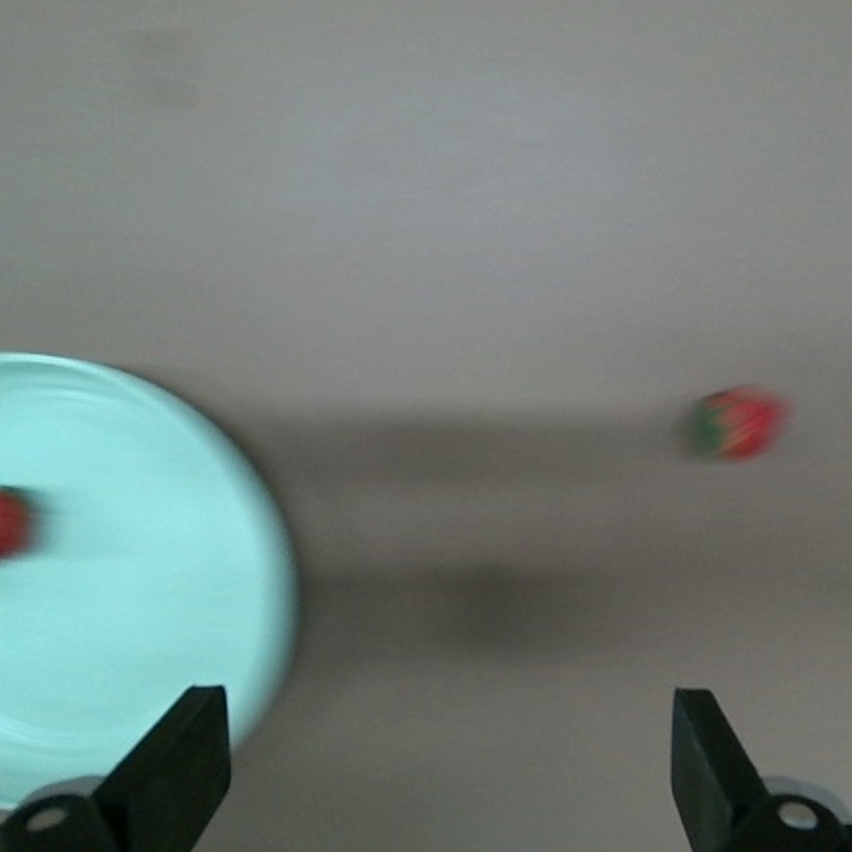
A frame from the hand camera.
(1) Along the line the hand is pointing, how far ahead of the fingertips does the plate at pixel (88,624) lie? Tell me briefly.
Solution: 16.4 cm.
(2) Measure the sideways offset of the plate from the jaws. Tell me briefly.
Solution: About 17.4 cm to the left.
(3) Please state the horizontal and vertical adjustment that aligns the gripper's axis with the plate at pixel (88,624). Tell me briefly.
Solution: It's 17.4 cm to the left and 4.3 cm down.
